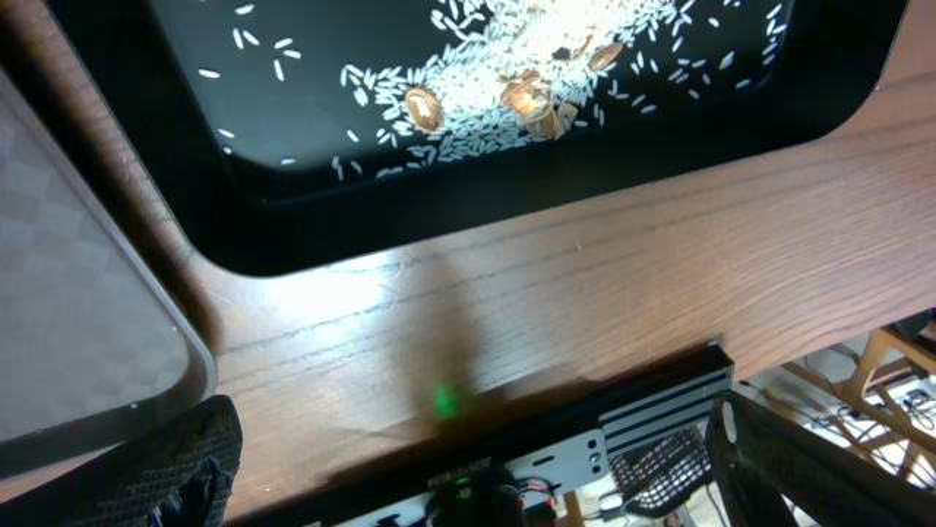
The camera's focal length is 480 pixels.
In the pointing direction, the distance still to close between the jaws and the black tray seen at column 274, row 220 is 11.5cm.
To be in line with the black tray seen at column 274, row 220, the fingertips should slide 8.0cm left.
On the wrist cam picture, the black tray seen at column 274, row 220 is away from where the fingers aim, vertically, by 0.5cm up.
